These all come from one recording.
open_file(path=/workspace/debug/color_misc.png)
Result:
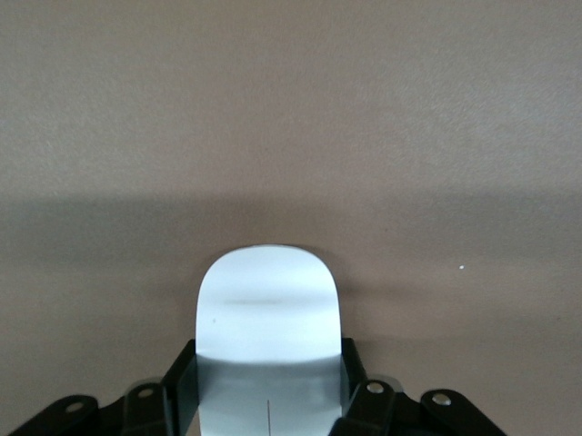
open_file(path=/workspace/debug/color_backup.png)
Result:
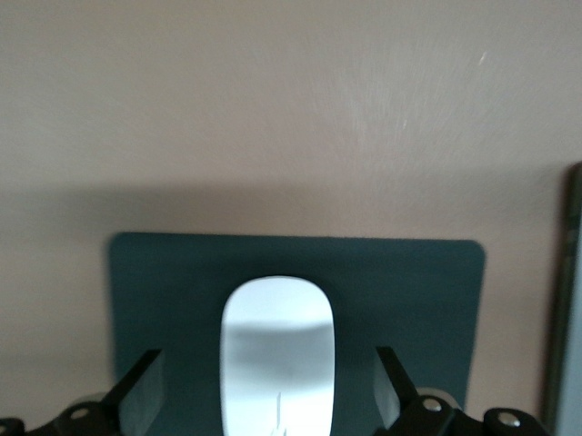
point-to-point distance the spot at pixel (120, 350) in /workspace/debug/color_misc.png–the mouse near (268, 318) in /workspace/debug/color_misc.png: 2.9 in.
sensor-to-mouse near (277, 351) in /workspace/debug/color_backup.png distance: 7.1 in.
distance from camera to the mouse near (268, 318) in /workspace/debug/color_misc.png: 5.5 in.
